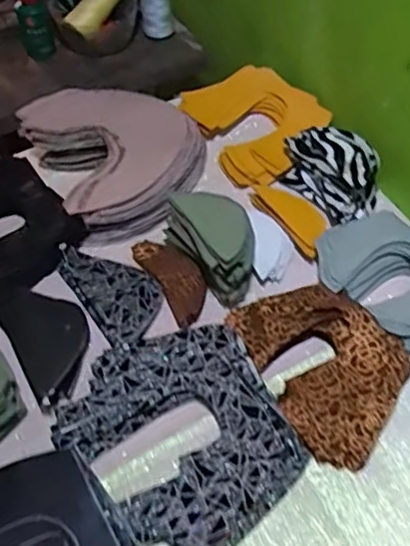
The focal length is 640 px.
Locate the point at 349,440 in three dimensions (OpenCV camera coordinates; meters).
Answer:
(0.128, 0.148, 0.555)

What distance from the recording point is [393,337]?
0.600 metres

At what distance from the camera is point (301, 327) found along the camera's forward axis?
61.9cm

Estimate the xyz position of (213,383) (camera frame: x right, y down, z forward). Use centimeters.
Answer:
(0.9, 9.9, 58.1)

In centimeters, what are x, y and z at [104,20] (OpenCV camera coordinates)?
(-13.9, -35.4, 91.7)

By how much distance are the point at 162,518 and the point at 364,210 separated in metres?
0.395

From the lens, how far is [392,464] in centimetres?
56.3

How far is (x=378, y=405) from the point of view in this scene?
1.865 ft

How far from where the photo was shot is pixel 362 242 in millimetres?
671

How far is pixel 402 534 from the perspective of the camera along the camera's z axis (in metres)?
0.525

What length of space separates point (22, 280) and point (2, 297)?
25mm

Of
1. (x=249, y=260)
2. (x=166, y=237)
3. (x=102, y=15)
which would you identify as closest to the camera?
(x=249, y=260)

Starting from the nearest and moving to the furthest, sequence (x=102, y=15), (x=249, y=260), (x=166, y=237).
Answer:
(x=249, y=260), (x=166, y=237), (x=102, y=15)

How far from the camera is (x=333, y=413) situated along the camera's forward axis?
1.855 feet

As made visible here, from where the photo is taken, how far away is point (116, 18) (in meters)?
0.911

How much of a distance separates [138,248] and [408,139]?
0.319 meters

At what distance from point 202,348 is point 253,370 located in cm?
5.4

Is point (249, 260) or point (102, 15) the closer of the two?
point (249, 260)

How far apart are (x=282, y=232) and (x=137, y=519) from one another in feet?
1.141

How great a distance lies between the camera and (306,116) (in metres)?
0.806

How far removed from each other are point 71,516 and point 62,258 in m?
0.275

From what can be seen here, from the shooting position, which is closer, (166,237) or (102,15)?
(166,237)
